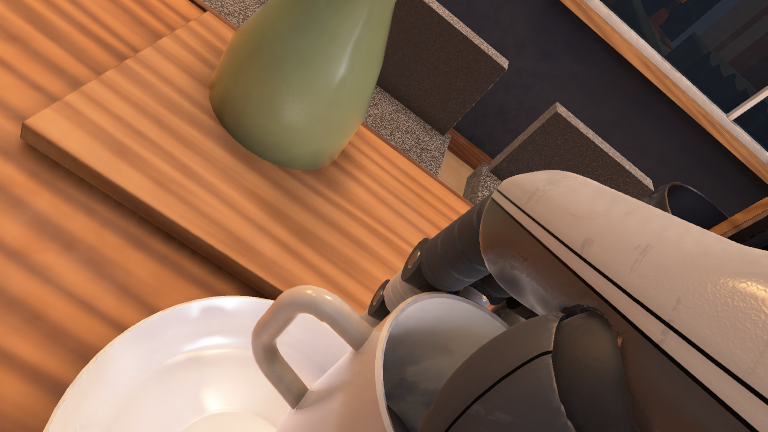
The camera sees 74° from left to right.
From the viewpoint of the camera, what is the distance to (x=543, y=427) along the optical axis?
0.09 metres

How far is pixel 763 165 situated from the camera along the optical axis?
7.397 feet

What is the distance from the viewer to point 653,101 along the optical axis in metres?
2.35

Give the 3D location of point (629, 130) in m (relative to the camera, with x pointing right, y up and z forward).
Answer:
(1.175, 0.409, 2.461)

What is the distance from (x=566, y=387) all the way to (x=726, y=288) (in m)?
0.03

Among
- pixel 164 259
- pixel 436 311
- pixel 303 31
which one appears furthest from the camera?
pixel 303 31

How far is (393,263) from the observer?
536 mm

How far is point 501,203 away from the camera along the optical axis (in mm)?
159

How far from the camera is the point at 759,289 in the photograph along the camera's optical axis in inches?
3.08

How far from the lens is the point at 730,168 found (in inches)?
96.38

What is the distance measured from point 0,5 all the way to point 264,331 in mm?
467

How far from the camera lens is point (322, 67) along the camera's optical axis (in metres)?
0.46

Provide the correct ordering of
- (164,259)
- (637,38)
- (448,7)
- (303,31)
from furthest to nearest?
(448,7)
(637,38)
(303,31)
(164,259)

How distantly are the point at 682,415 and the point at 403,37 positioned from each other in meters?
1.17

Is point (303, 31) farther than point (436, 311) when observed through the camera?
Yes

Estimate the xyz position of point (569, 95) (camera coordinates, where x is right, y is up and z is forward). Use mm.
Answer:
(877, 570, 2432)

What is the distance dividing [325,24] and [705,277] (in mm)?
412

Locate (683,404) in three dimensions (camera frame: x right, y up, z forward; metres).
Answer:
(0.044, -0.028, 0.076)

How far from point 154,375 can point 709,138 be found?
8.776 ft

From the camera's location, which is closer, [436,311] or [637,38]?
[436,311]

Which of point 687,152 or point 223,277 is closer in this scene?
point 223,277

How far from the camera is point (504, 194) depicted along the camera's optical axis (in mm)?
161

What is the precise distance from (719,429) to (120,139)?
0.46 meters
